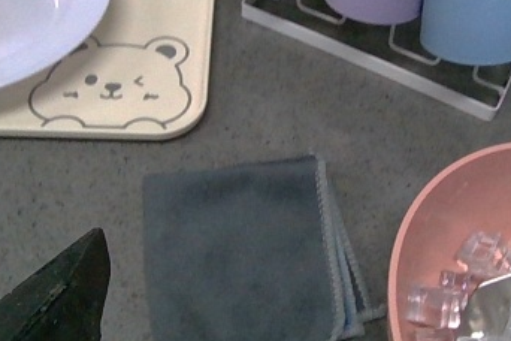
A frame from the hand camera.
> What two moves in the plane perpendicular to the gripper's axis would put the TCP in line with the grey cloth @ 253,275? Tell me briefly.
Just 0.033 m left and 0.188 m down.
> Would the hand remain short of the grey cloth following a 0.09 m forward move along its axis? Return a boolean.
true
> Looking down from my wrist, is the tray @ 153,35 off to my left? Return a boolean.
true
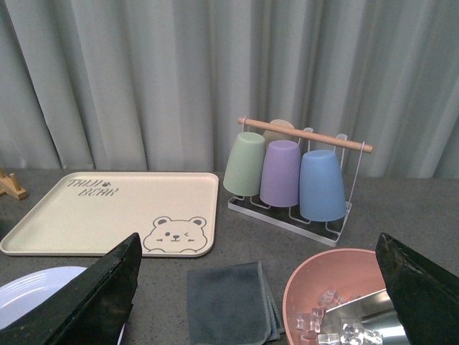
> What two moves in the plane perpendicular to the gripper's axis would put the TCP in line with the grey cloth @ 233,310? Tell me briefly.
Just 0.004 m left and 0.290 m down.
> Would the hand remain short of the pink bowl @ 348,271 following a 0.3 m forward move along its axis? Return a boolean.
false
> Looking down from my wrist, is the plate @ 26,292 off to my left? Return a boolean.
true
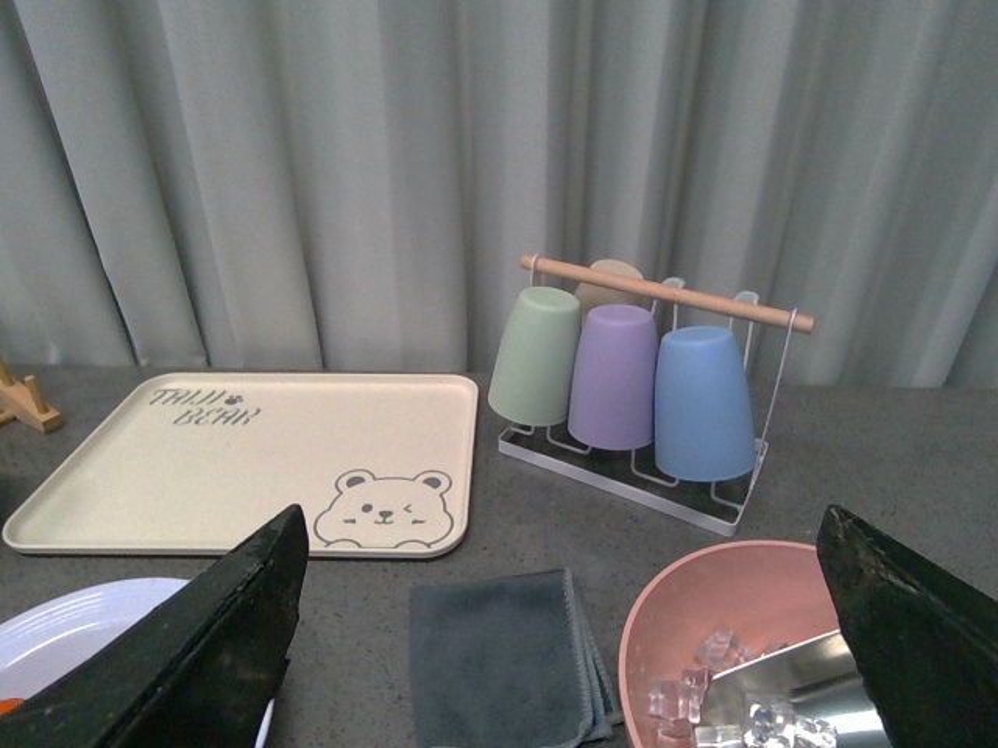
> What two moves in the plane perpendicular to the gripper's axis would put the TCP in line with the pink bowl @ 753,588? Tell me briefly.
Just 0.147 m right and 0.231 m down.
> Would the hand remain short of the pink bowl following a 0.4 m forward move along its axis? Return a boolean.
false
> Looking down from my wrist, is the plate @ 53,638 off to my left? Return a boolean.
true
